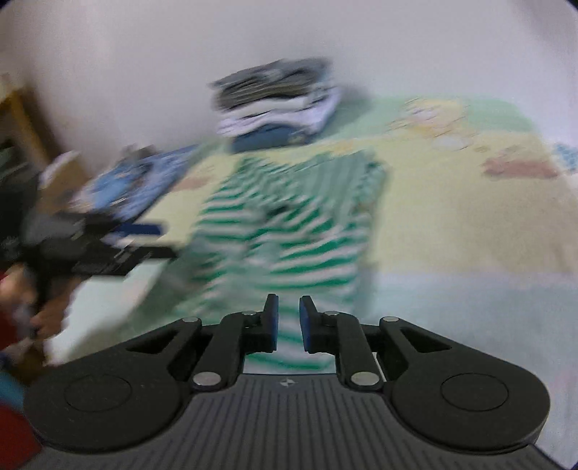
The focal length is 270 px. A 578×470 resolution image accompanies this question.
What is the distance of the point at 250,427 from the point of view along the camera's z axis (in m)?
0.040

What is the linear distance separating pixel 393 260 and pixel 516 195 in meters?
0.190

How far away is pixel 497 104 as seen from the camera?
1.413 feet

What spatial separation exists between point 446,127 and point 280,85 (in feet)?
1.037

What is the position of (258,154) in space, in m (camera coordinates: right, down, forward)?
(-0.059, -0.159, 0.525)

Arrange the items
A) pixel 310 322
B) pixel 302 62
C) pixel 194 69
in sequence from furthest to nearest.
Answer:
pixel 194 69 → pixel 302 62 → pixel 310 322

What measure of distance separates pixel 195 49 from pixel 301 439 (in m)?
0.900

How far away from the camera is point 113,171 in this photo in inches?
33.74

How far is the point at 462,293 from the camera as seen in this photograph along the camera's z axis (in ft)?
0.595

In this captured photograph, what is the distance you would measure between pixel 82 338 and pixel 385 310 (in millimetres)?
368

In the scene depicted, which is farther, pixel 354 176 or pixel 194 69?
pixel 194 69

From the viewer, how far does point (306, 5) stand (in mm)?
472

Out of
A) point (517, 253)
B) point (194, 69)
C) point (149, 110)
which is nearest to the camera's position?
point (517, 253)

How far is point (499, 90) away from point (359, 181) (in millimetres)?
502

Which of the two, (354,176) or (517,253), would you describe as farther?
(354,176)

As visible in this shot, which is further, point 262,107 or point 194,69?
point 194,69

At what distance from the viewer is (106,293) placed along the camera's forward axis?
1.049 feet

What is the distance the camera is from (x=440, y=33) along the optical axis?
40.2cm

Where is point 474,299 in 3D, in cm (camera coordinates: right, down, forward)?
(14.8, 5.3, 17.3)

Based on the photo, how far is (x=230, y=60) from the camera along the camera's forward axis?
25.54 inches

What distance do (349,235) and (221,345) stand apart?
0.208m

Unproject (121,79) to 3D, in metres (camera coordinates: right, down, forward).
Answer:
(-0.672, -0.622, 0.802)

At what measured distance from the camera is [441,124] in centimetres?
41.8
